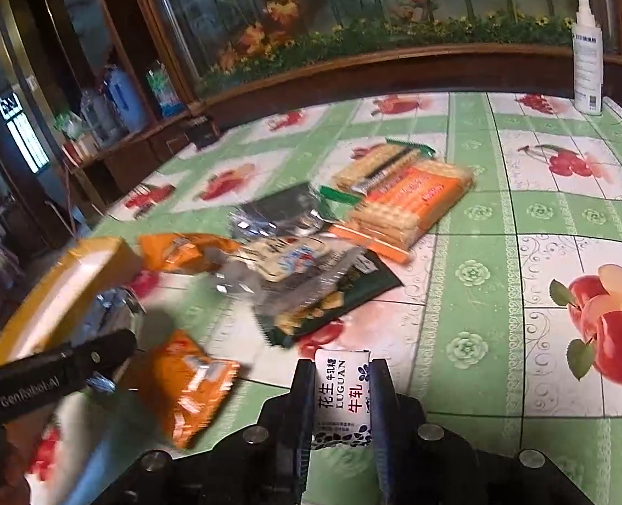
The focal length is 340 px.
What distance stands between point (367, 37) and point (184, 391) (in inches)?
49.08

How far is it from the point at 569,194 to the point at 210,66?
149.0 cm

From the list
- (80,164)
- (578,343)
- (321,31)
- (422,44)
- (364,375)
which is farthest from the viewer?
(80,164)

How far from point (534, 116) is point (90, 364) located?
51.4cm

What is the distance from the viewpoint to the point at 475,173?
282mm

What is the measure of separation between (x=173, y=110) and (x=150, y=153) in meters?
0.228

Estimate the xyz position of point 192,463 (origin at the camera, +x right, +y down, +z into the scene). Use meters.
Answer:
(-0.028, 0.047, 0.062)

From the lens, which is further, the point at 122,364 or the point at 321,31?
the point at 321,31

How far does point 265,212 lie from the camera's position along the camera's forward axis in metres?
0.285

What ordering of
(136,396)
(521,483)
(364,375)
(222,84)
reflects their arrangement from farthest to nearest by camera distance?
1. (222,84)
2. (136,396)
3. (364,375)
4. (521,483)

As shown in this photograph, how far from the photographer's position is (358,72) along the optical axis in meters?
1.071

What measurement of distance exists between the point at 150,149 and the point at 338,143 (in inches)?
51.43

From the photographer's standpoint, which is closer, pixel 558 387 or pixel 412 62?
pixel 558 387

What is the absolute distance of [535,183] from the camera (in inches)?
9.66

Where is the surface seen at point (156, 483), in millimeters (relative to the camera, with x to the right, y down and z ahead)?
(-33, 46, 52)

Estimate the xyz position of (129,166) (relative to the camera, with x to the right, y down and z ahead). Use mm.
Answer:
(-923, -450, 1509)

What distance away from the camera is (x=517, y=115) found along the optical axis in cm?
35.6

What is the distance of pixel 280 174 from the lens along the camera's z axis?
1.304 feet

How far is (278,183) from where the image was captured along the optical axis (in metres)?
0.380

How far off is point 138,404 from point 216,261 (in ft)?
0.392

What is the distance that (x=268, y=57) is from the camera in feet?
3.849

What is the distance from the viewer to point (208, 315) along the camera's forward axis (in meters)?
0.249
